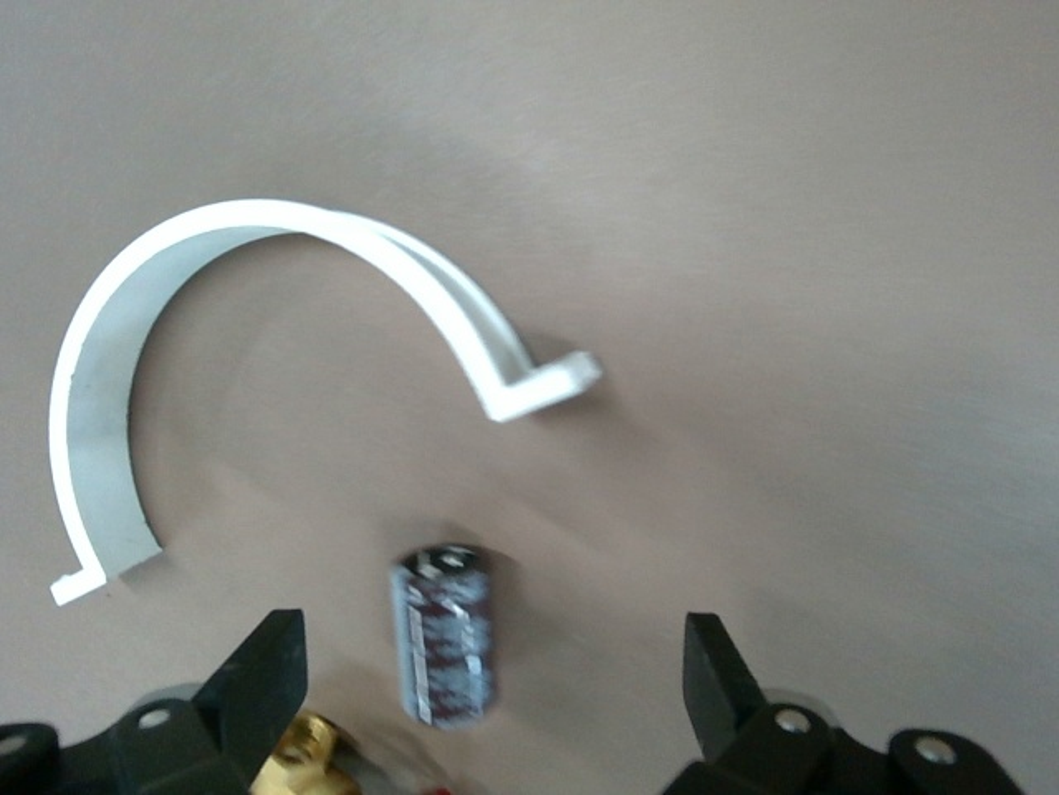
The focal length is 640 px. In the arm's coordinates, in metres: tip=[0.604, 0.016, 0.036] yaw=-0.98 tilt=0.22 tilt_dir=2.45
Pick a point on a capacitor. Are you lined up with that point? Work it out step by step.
Capacitor: pixel (445, 640)
Where the gripper would land: (529, 580)
Gap right in the image ≈ -0.020 m
Gap up in the image ≈ -0.010 m
Image right, in the arm's axes = (cos(yaw), sin(yaw)) = (cos(-0.98), sin(-0.98)) = (0.557, -0.830)
Image up, in the arm's axes = (-sin(yaw), cos(yaw)) = (0.830, 0.557)
Move = gap right × image right + gap up × image up = -0.020 × (0.557, -0.830) + (-0.010) × (0.830, 0.557) = (-0.019, 0.011) m
Target = tip + move = (0.604, 0.016) + (-0.019, 0.011) = (0.585, 0.027) m
Distance to move = √((-0.019)² + 0.011²) = 0.022 m
Lined up (within 0.02 m)? 0.022 ≥ 0.02, so no
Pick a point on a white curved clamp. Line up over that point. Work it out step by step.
White curved clamp: pixel (105, 385)
Where the gripper would land: (529, 580)
Gap right in the image ≈ -0.142 m
Gap up in the image ≈ 0.064 m
Image right, in the arm's axes = (cos(yaw), sin(yaw)) = (cos(-0.98), sin(-0.98)) = (0.557, -0.830)
Image up, in the arm's axes = (-sin(yaw), cos(yaw)) = (0.830, 0.557)
Move = gap right × image right + gap up × image up = -0.142 × (0.557, -0.830) + 0.064 × (0.830, 0.557) = (-0.026, 0.154) m
Target = tip + move = (0.604, 0.016) + (-0.026, 0.154) = (0.578, 0.170) m
Distance to move = √((-0.026)² + 0.154²) = 0.156 m
Already lined up (within 0.02 m)? 0.156 ≥ 0.02, so no
